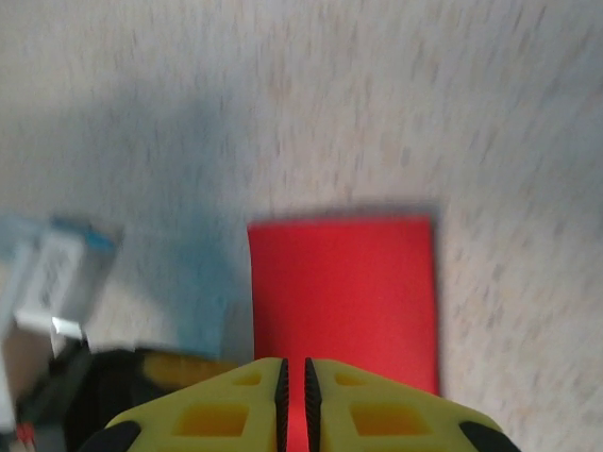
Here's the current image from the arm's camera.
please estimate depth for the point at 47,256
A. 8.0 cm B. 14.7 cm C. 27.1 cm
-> B.
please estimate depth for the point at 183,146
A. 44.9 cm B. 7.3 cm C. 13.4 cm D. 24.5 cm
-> D.
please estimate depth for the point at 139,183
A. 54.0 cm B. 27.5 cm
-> B.
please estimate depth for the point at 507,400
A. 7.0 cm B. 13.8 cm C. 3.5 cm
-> B.
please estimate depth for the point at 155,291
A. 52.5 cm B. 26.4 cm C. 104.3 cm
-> B.
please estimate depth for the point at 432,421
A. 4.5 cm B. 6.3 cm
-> B.
